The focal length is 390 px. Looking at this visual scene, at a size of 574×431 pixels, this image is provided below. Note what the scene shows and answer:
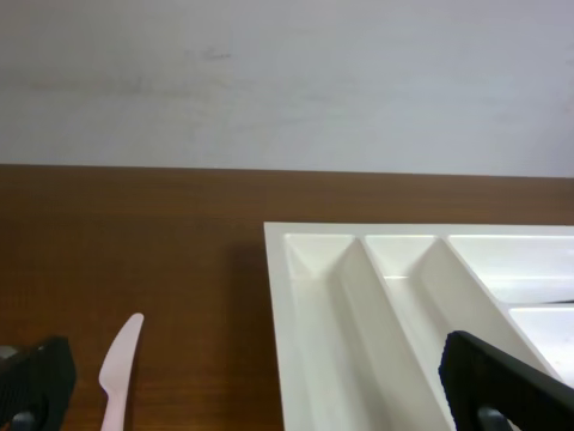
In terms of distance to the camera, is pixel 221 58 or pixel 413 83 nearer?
pixel 221 58

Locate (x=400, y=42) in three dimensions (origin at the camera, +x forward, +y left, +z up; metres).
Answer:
(0.554, -0.158, 0.242)

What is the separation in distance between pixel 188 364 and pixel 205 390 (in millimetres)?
26

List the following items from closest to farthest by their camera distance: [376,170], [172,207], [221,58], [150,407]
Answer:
[150,407] < [172,207] < [221,58] < [376,170]

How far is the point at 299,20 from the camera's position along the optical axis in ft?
1.73

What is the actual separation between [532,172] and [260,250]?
51.8 centimetres

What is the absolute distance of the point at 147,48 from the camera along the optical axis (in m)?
0.52

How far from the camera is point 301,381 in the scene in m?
0.24

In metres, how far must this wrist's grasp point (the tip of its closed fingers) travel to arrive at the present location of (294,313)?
0.20

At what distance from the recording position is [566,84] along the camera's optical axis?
1.997 ft

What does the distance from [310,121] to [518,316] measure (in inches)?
15.12

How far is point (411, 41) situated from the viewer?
55.5cm

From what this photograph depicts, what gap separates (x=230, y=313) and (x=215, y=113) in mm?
336

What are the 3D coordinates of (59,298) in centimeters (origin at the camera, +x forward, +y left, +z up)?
(33.2, 20.3, -7.4)

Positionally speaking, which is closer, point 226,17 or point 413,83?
point 226,17

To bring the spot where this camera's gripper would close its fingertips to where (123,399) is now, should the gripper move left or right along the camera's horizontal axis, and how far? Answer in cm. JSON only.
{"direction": "left", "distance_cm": 10.2}

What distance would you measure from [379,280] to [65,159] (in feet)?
1.65

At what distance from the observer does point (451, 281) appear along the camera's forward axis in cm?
36.4

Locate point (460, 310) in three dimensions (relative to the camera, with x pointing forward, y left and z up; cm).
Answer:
(34.2, -14.9, -8.2)

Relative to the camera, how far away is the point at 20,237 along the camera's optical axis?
404 millimetres

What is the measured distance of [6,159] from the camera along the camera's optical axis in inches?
22.07

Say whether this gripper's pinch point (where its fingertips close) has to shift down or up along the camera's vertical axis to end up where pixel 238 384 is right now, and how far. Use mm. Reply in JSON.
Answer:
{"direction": "down", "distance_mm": 88}

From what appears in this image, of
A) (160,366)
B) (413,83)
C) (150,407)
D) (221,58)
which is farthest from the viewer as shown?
(413,83)

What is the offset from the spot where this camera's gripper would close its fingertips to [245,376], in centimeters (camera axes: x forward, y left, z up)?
(18.8, 2.3, -8.4)

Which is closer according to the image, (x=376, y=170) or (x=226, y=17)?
(x=226, y=17)

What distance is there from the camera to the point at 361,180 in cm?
60.8

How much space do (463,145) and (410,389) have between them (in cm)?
48.1
